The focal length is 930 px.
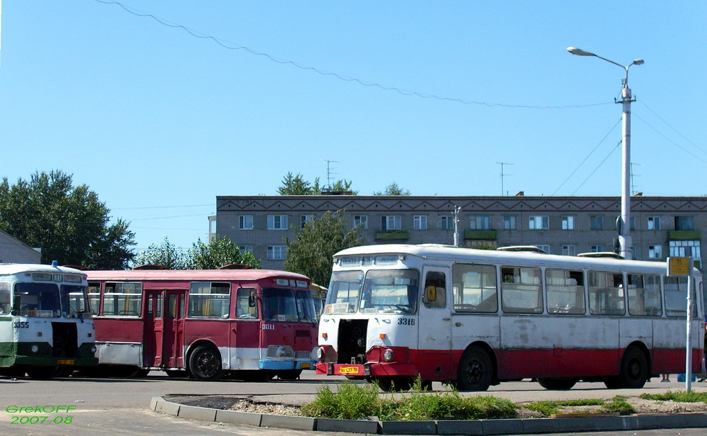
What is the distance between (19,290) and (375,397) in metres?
13.5

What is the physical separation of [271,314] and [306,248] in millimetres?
46603

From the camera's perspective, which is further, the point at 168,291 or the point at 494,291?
the point at 168,291

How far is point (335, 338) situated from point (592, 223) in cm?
6492

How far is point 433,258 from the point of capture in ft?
58.6

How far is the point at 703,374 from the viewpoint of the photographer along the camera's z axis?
25.6 meters

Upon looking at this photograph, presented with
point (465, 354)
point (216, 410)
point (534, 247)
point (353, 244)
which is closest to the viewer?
point (216, 410)

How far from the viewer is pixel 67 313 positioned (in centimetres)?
2336

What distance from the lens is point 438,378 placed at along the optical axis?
57.3 feet

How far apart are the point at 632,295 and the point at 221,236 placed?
5785 centimetres

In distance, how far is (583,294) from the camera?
2047 centimetres

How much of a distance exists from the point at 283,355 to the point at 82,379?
5.13 metres

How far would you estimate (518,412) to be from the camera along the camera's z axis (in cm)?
1268

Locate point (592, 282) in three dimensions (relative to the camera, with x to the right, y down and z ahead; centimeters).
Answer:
(533, 145, 2069)

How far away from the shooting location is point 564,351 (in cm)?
1980

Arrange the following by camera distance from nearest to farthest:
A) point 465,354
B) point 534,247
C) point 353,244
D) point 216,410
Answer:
point 216,410, point 465,354, point 534,247, point 353,244

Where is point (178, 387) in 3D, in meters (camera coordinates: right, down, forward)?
(-3.71, 3.60, 19.61)

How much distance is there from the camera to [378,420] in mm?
11633

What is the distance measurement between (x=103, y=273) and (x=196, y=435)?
16305 mm

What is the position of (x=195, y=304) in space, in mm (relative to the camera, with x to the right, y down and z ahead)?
(-4153, 2262, 24266)

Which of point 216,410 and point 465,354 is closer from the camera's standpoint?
point 216,410

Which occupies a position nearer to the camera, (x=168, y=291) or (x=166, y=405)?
(x=166, y=405)

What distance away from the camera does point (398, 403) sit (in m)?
12.4
